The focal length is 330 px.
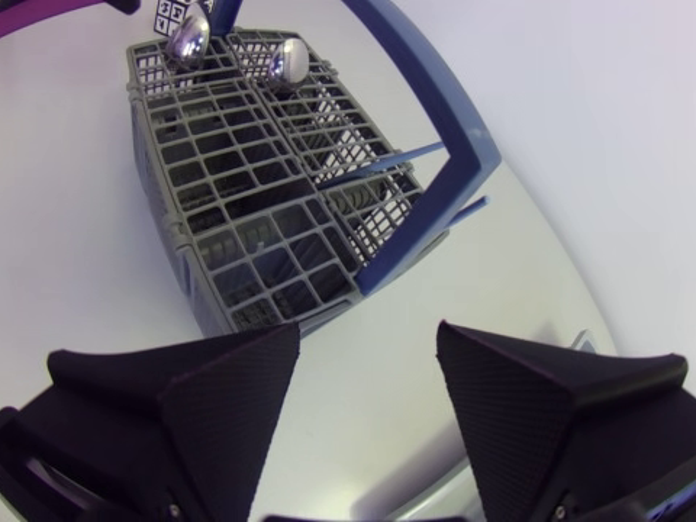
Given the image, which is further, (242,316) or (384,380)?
(384,380)

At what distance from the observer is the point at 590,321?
0.465m

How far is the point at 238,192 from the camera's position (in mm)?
154

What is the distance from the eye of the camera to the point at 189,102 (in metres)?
0.157

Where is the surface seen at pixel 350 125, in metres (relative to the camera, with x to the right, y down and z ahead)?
(0.001, -0.090, 0.206)

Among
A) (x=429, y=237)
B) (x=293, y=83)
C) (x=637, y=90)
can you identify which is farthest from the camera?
(x=637, y=90)

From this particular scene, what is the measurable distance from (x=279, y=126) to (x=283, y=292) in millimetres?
100

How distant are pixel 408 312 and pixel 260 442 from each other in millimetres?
243

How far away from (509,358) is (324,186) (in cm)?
13.3

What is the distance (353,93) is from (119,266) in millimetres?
374

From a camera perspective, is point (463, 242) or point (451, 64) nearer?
point (463, 242)

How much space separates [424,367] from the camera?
29.2 centimetres

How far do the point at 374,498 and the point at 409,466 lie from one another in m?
0.043

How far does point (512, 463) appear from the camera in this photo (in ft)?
0.203

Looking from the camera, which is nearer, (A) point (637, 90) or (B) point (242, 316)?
(B) point (242, 316)

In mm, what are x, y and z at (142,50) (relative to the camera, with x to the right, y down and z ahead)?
(-145, -141, 159)

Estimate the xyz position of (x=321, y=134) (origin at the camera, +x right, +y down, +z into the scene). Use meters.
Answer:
(-0.017, -0.078, 0.194)

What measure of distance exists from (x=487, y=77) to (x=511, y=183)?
21.1 centimetres

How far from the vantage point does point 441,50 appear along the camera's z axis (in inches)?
21.50

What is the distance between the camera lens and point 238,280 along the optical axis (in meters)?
0.139

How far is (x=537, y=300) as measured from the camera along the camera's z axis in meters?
0.411

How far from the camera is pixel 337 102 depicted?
0.214 metres

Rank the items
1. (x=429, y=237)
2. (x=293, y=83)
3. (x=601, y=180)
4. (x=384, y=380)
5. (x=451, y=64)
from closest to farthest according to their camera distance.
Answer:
(x=429, y=237) < (x=293, y=83) < (x=384, y=380) < (x=601, y=180) < (x=451, y=64)
